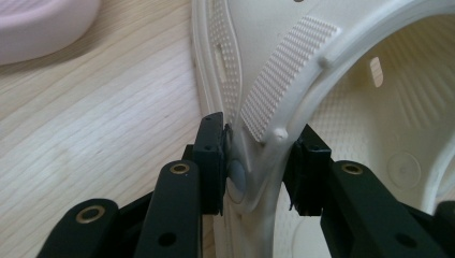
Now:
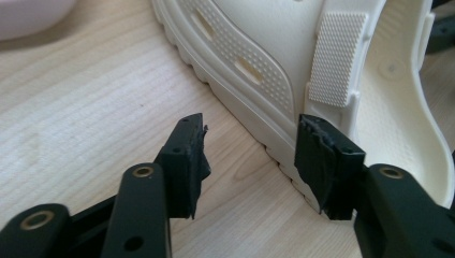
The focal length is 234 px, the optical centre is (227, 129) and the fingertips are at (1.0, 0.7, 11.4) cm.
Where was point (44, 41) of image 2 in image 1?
[71, 55]
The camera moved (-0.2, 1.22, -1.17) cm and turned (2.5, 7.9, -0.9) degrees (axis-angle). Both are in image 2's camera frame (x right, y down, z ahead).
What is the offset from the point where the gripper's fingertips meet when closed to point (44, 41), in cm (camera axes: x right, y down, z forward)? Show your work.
Match in image 1: (71, 55)
Lens distortion: small
Without the rotation = (71, 55) rotated by (-2.5, -7.9, 0.9) degrees = (23, 56)
Parallax in x = 23 - 44 = -21 px
Pixels from centre = 23 - 227 = -204 px
Depth = (focal length * move right - pixels from centre * move ahead) / parallax = (234 * (-0.2) - (-204) * (-1.17)) / (-21) = (-46.8 - 238.68) / (-21) = -285.48 / (-21) = 13.6 cm
Right of the camera ≈ -10.8 cm
Down from the camera ≈ -5.2 cm
Offset = (right, down, depth) - fingertips = (-10.8, -5.2, 13.6) - (1.0, 0.7, 11.4) = (-11.8, -5.9, 2.2) cm
Between the fingers? no
